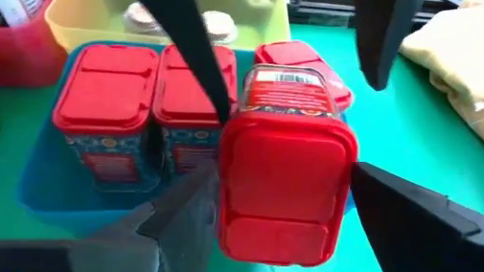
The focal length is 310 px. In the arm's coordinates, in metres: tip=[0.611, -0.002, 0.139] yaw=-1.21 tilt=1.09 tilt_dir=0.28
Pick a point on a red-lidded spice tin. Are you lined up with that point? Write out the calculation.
Red-lidded spice tin: at (288, 163)
Going straight down, the gripper lands at: (291, 173)
Error right in the picture ≈ -0.002 m
Error up in the picture ≈ 0.001 m
Picture right, in the arm's axes = (cos(yaw), sin(yaw)) = (cos(-1.21), sin(-1.21)) = (0.353, -0.936)
Picture up, in the arm's axes = (-sin(yaw), cos(yaw)) = (0.936, 0.353)
Move = error right × picture right + error up × picture up = -0.002 × (0.353, -0.936) + 0.001 × (0.936, 0.353) = (0.000, 0.002) m
Goal = tip + move = (0.611, -0.002) + (0.000, 0.002) = (0.611, 0.000) m
Length of the move = √(0.000² + 0.002²) = 0.002 m
Lined up (within 0.02 m)? 0.002 < 0.02, so yes
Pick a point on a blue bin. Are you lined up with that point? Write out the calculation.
Blue bin: at (42, 198)
Going straight down, the gripper lands at: (291, 173)
Error right in the picture ≈ -0.120 m
Error up in the picture ≈ 0.020 m, after correcting for the viewing angle (in raw pixels, the point is below the landing spot)
Picture right, in the arm's axes = (cos(yaw), sin(yaw)) = (cos(-1.21), sin(-1.21)) = (0.353, -0.936)
Picture up, in the arm's axes = (-sin(yaw), cos(yaw)) = (0.936, 0.353)
Move = error right × picture right + error up × picture up = -0.120 × (0.353, -0.936) + 0.020 × (0.936, 0.353) = (-0.024, 0.119) m
Goal = tip + move = (0.611, -0.002) + (-0.024, 0.119) = (0.587, 0.117) m
Length of the move = √((-0.024)² + 0.119²) = 0.121 m
Lined up (within 0.02 m)? 0.121 ≥ 0.02, so no
